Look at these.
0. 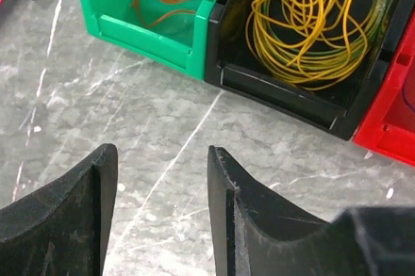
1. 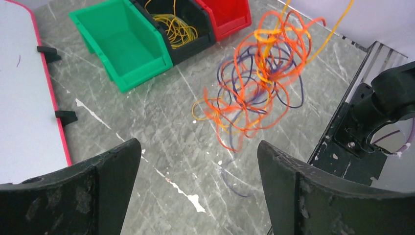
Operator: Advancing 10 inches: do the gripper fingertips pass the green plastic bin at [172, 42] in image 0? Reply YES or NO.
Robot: YES.
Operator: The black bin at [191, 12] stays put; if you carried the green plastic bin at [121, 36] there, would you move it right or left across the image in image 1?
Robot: Right.
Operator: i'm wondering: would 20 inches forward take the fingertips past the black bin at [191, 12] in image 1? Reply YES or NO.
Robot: YES.
